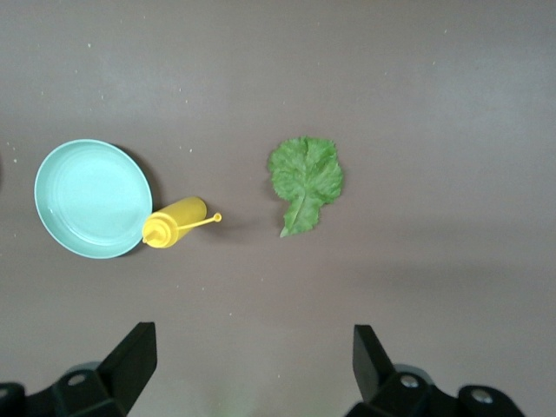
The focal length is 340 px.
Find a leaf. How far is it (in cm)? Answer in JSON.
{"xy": [304, 167], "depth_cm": 53.2}
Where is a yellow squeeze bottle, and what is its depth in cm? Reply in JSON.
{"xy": [172, 221], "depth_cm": 43.4}
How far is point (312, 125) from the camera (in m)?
0.532
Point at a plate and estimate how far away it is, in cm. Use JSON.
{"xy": [93, 197], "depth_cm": 56.9}
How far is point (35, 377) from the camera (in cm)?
65.2
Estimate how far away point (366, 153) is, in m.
0.536
